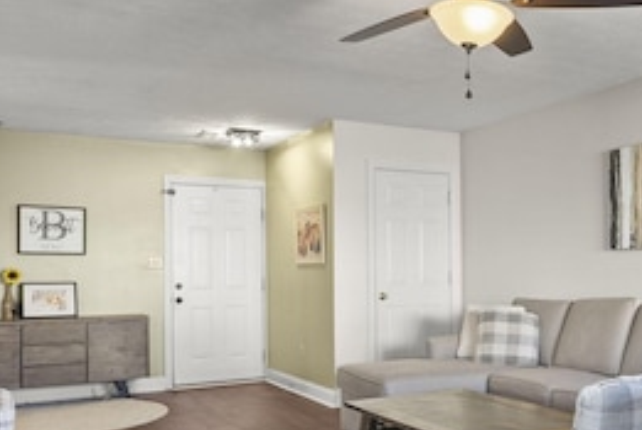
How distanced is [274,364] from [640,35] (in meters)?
4.81

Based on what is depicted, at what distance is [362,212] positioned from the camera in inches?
232

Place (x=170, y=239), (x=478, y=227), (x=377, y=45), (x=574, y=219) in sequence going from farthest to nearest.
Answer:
1. (x=170, y=239)
2. (x=478, y=227)
3. (x=574, y=219)
4. (x=377, y=45)

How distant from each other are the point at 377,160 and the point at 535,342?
6.85 ft

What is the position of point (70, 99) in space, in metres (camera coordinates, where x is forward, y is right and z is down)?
(5.53, -1.68, -0.78)

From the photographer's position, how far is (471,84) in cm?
467

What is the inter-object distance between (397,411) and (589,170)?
8.37 feet

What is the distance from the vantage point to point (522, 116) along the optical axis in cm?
555

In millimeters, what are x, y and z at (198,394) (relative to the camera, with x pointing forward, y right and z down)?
(6700, -1056, 1635)

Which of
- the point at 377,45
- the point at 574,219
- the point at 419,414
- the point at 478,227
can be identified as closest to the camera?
the point at 419,414

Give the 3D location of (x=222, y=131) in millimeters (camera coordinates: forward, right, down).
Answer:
(6510, -784, -699)

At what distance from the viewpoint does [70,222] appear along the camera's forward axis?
22.7 ft

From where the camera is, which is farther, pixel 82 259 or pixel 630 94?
pixel 82 259

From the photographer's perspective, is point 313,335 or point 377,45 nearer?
point 377,45

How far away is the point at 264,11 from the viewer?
3528 millimetres

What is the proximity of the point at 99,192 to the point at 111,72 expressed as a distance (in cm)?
247

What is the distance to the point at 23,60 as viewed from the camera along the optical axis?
4.58 metres

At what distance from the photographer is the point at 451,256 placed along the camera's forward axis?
6.21m

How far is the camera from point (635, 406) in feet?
5.13

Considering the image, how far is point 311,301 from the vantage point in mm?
6334

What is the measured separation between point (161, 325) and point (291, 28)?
4093 millimetres

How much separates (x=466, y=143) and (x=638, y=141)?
2.00m

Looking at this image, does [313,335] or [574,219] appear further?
[313,335]
